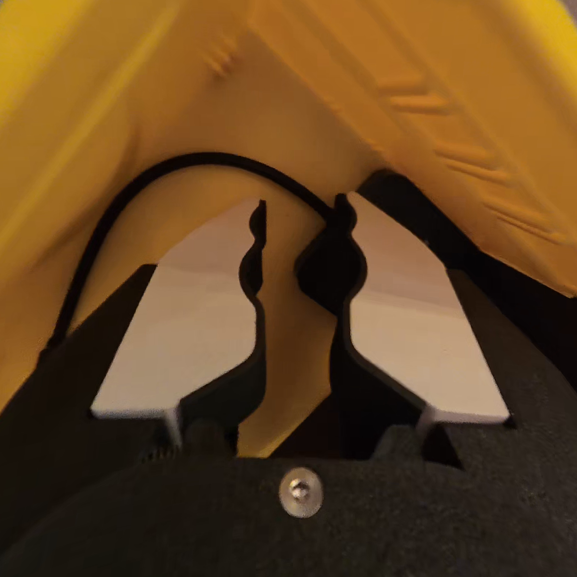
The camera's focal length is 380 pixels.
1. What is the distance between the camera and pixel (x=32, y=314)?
The depth is 15.8 cm.
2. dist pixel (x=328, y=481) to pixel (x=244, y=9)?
Best guess: 10.9 cm.
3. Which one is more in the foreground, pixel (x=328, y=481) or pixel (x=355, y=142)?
Pixel (x=328, y=481) is closer.
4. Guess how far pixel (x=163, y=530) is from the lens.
5.2 cm, roughly.
